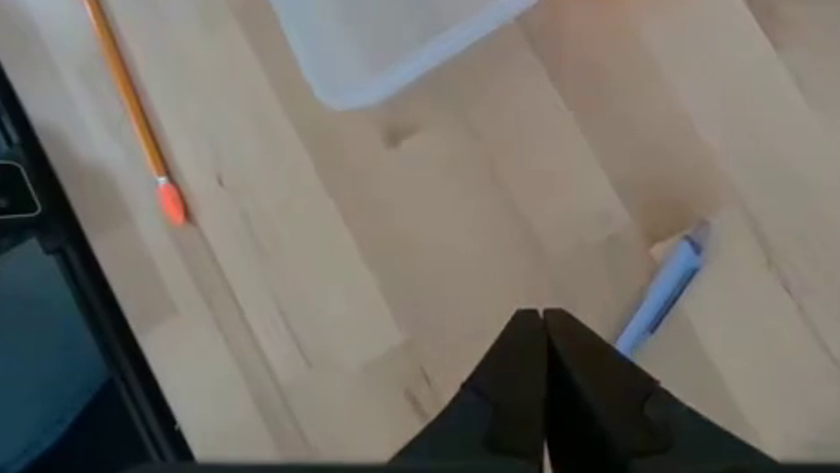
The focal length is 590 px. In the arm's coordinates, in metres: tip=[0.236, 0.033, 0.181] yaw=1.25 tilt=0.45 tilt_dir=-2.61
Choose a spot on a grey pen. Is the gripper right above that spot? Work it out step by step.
Grey pen: at (662, 291)
Spot straight below the gripper: (643, 249)
Gap right in the image ≈ 0.010 m
Gap up in the image ≈ -0.020 m
Image right, in the arm's axes = (cos(yaw), sin(yaw)) = (cos(1.25), sin(1.25)) = (0.315, 0.949)
Image up, in the arm's axes = (-sin(yaw), cos(yaw)) = (-0.949, 0.315)
Move = gap right · image right + gap up · image up = 0.010 · (0.315, 0.949) + (-0.020) · (-0.949, 0.315) = (0.022, 0.003) m
Target = tip + move = (0.236, 0.033) + (0.022, 0.003) = (0.258, 0.036) m
Length of the move = √(0.022² + 0.003²) = 0.022 m
Lined up (within 0.02 m)? 0.022 ≥ 0.02, so no
